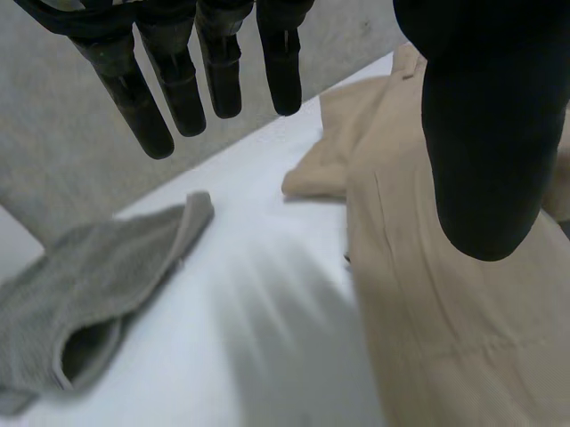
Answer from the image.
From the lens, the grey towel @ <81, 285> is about 35 cm away.
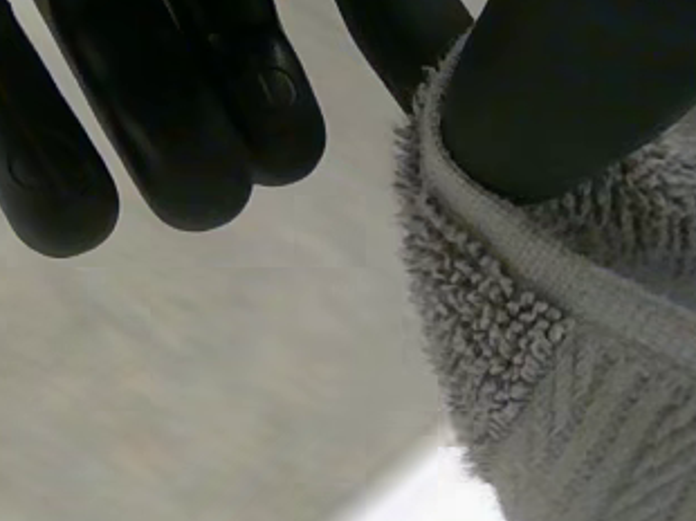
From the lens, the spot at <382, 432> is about 74 cm away.
